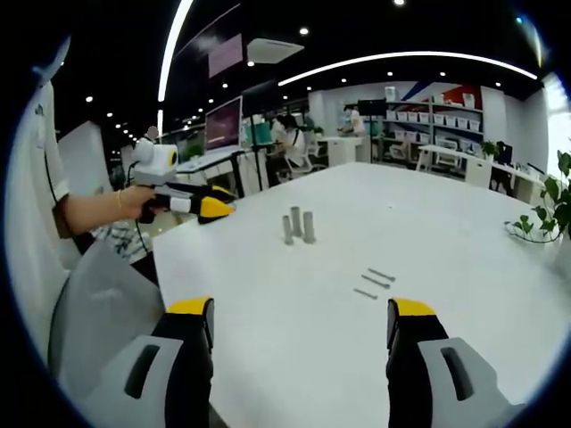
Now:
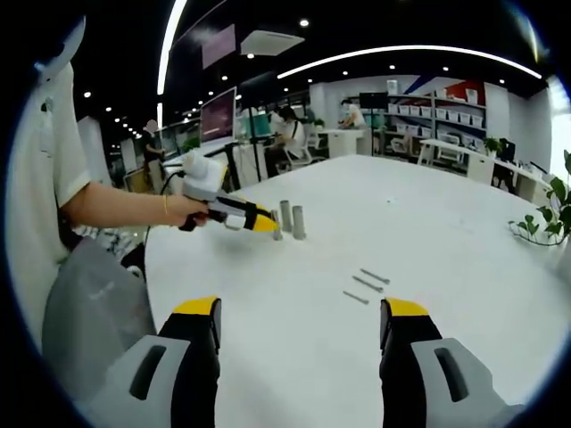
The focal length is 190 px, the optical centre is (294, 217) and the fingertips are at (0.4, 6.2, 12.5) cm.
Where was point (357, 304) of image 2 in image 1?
[366, 300]
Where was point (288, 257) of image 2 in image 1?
[298, 259]
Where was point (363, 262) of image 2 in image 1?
[369, 262]
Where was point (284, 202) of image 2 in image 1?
[294, 209]
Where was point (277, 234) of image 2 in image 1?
[289, 238]
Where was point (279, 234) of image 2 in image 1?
[290, 239]
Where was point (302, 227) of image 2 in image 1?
[311, 232]
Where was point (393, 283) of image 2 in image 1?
[398, 281]
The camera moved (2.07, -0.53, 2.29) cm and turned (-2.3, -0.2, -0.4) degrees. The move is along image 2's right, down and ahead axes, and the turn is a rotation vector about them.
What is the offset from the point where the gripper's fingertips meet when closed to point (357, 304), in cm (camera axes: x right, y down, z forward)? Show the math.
In image 1: (366, 300)
Lens distortion: large, but it has little effect on this depth
With the camera's turn undone = (366, 300) rotated by (2.3, 0.2, 0.4) degrees = (365, 292)
Shift in y = 292 − 304 = -12 px
Pixels from centre = 292 − 217 = 75 px
Depth = (focal length × move down − pixels from centre × move ahead) ÷ shift = (190 × (-0.53) − 75 × 2.29) ÷ (-12) = (-100.7 − 171.75) ÷ (-12) = -272.45 ÷ (-12) = 22.7 cm
Right of the camera ≈ 8.5 cm
Down from the camera ≈ 11.7 cm
From the fingertips = (right, down, depth) − fingertips = (8.5, 11.7, 22.7) − (0.4, 6.2, 12.5) = (8.1, 5.5, 10.2) cm
Between the fingers? no
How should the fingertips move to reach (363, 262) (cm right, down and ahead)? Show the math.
In image 1: (369, 262)
Lens distortion: small
With the camera's turn undone = (369, 262) rotated by (2.3, 0.2, 0.4) degrees = (369, 255)
Shift in y = 255 − 262 = -7 px, too small to triangulate
Estimated depth ≈ 29.1 cm
Right of the camera ≈ 11.3 cm
Down from the camera ≈ 7.4 cm
From the fingertips = (right, down, depth) − fingertips = (11.3, 7.4, 29.1) − (0.4, 6.2, 12.5) = (10.9, 1.2, 16.6) cm
Between the fingers? no
